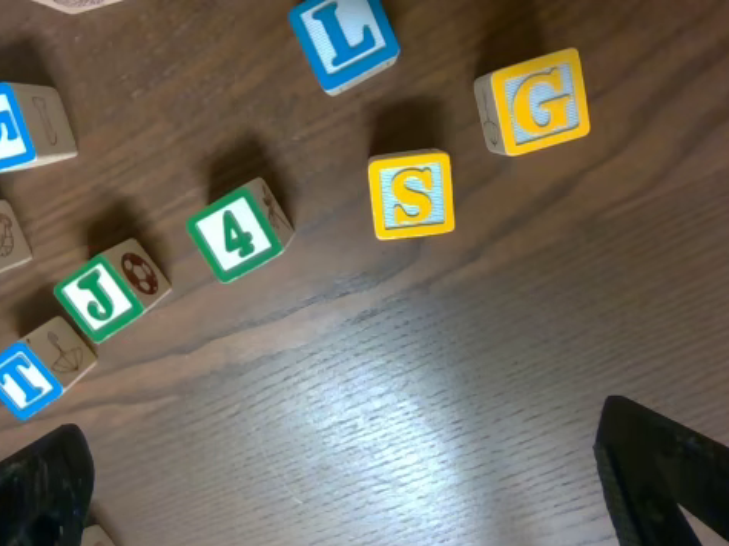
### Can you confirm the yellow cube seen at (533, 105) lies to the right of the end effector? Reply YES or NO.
YES.

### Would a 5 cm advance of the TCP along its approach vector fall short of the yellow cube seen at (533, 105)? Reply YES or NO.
YES.

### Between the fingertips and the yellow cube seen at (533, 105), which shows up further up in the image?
The yellow cube seen at (533, 105).

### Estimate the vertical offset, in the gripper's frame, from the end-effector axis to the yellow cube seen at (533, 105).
Up: 5.3 cm.

